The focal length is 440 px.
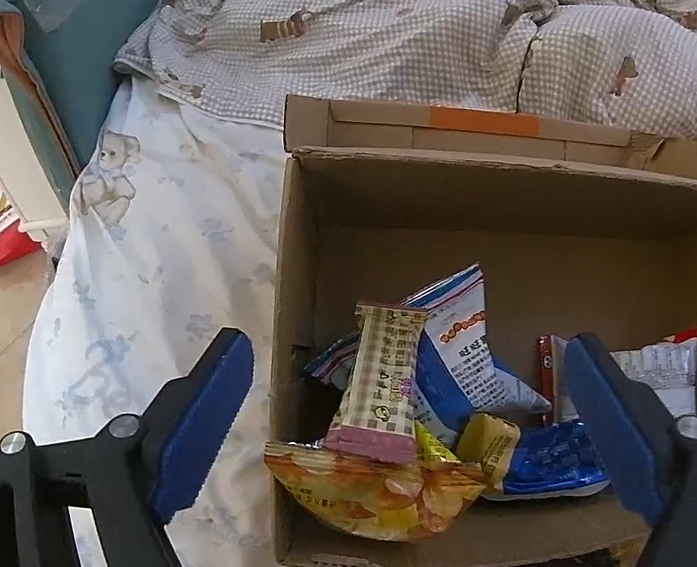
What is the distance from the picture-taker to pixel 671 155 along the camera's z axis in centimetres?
27.4

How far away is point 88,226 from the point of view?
0.37 m

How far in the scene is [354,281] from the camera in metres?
0.28

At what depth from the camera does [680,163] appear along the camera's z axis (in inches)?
10.27

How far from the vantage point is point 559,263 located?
0.28 meters

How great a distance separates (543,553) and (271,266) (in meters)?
0.28

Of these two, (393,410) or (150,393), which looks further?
(150,393)

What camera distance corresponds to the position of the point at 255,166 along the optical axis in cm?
41.6

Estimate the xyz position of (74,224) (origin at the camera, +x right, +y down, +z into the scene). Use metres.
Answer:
(-0.275, -0.046, 0.374)

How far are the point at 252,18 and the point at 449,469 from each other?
55.6 centimetres

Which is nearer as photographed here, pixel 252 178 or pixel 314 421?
pixel 314 421

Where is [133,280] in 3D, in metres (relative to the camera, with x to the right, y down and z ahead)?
(-0.180, 0.003, 0.337)

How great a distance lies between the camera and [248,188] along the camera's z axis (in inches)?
15.72

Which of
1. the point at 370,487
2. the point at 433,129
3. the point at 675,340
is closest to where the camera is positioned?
the point at 370,487

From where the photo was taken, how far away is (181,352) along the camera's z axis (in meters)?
0.30

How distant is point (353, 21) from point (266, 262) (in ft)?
1.06

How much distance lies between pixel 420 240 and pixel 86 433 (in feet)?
0.90

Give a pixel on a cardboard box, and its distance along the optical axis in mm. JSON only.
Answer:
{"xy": [476, 538], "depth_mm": 184}
